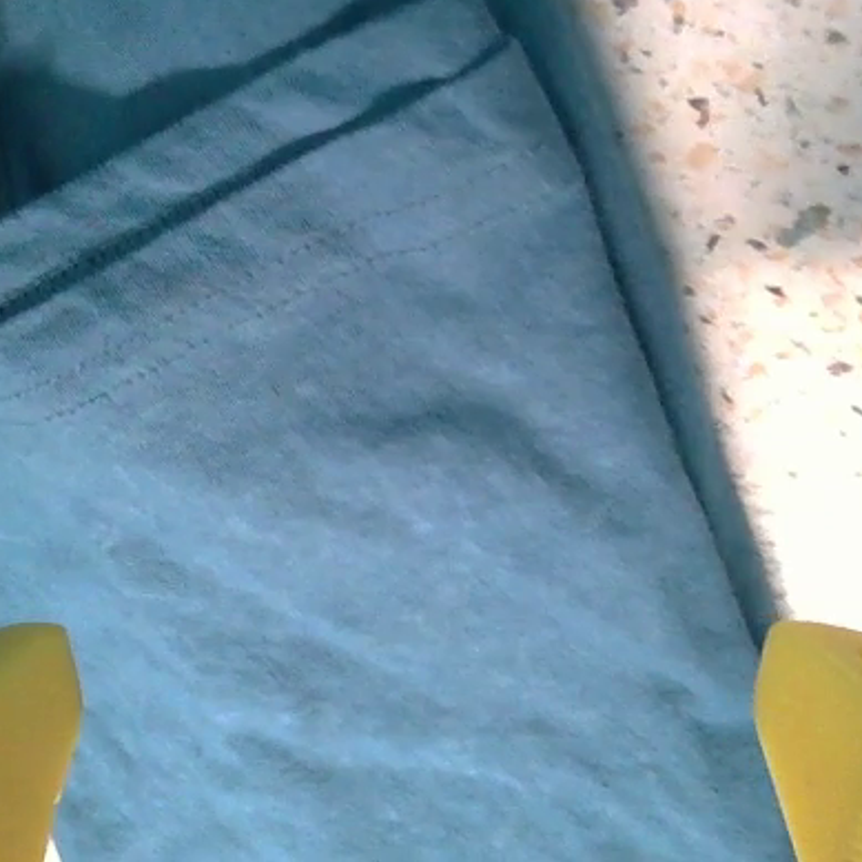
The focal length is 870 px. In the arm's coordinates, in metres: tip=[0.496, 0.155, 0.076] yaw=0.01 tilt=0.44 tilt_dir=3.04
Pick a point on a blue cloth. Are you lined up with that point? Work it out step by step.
Blue cloth: at (136, 156)
Going straight down, the gripper lands at: (559, 431)
Offset right in the image ≈ -0.073 m
Offset up in the image ≈ 0.040 m
Image right, in the arm's axes = (cos(yaw), sin(yaw)) = (cos(0.01), sin(0.01)) = (1.000, 0.010)
Image up, in the arm's axes = (-sin(yaw), cos(yaw)) = (-0.010, 1.000)
Move = offset right × image right + offset up × image up = -0.073 × (1.000, 0.010) + 0.040 × (-0.010, 1.000) = (-0.073, 0.039) m
Target = tip + move = (0.496, 0.155) + (-0.073, 0.039) = (0.423, 0.194) m
Distance to move = √((-0.073)² + 0.039²) = 0.083 m
Lined up (within 0.02 m)? 0.083 ≥ 0.02, so no
